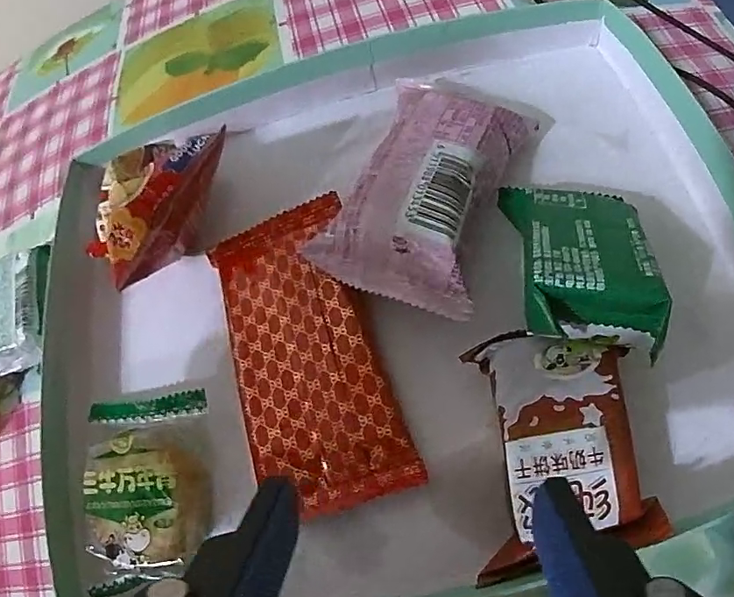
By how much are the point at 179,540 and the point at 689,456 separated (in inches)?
7.10

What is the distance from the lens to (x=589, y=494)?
0.139 m

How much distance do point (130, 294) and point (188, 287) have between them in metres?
0.033

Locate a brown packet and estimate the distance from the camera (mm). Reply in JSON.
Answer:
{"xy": [563, 429], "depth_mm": 148}

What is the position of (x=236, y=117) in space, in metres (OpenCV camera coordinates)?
(-0.066, -0.091, 0.254)

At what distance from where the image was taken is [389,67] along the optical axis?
245mm

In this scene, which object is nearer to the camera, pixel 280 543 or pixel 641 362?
pixel 280 543

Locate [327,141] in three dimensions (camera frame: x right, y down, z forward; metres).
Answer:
(-0.019, -0.074, 0.246)

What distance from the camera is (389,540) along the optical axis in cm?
16.9

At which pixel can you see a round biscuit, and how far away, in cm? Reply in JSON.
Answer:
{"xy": [147, 491], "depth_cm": 17.4}

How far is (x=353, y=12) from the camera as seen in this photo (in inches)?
11.20

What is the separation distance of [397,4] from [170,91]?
142 mm

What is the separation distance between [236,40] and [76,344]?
199 mm

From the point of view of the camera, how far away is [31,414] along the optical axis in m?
0.230

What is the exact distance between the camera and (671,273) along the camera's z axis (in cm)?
18.3

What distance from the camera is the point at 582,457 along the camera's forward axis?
14.4 centimetres

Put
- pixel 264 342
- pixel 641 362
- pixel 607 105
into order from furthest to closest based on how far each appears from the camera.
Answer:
pixel 607 105, pixel 264 342, pixel 641 362

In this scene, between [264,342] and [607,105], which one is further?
[607,105]

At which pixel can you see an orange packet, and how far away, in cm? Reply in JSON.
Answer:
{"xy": [314, 359], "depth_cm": 19.1}

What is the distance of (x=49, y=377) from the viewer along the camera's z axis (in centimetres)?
20.1
